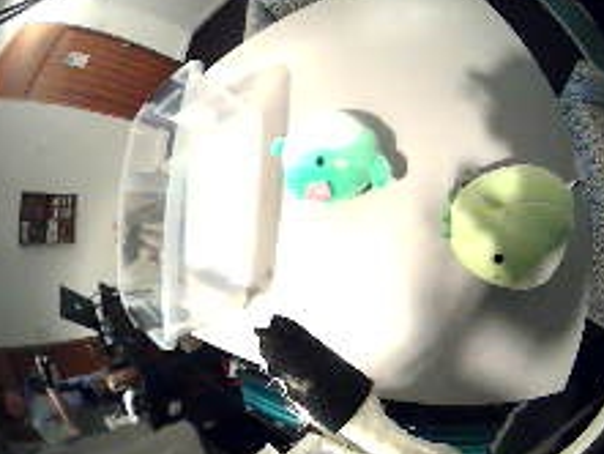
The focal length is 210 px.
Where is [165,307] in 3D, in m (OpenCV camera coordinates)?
(-0.178, 0.105, 0.223)

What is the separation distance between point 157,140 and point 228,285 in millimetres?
410

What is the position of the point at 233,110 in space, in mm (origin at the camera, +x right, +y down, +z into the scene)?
(-115, -204, 320)

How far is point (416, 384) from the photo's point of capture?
0.225 meters

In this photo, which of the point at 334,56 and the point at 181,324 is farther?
the point at 334,56

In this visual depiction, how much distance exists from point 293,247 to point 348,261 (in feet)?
0.313

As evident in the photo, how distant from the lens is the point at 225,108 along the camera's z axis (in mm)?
302

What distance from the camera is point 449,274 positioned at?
0.741 ft

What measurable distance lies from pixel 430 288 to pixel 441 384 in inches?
5.70

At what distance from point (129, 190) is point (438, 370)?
67.5 centimetres

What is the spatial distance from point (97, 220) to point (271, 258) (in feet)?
8.388

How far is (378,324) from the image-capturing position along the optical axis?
0.266 metres

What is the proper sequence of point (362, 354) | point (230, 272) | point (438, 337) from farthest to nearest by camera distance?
point (230, 272) > point (362, 354) > point (438, 337)

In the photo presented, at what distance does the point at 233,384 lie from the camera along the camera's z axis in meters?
1.041

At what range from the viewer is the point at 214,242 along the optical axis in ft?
0.992

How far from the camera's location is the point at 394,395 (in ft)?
0.779

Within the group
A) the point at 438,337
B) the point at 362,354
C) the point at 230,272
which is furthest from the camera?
the point at 230,272

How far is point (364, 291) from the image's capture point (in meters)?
0.280

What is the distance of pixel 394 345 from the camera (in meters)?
0.250

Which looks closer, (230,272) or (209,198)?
(209,198)

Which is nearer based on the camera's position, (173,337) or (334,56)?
(173,337)

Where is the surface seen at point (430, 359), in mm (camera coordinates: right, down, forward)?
(179, 176, 223)

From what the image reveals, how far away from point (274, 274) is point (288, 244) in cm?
6.2
